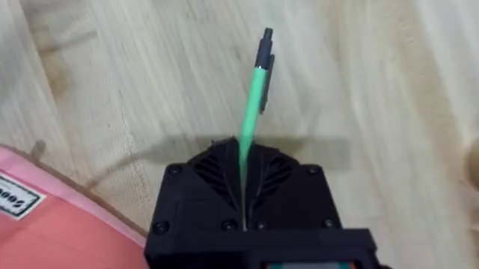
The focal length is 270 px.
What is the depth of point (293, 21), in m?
0.232
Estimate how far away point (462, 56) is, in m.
0.253
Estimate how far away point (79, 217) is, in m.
0.179
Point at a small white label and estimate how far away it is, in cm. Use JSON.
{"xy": [20, 198], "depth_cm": 16.8}
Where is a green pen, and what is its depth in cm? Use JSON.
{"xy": [260, 81], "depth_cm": 21.0}
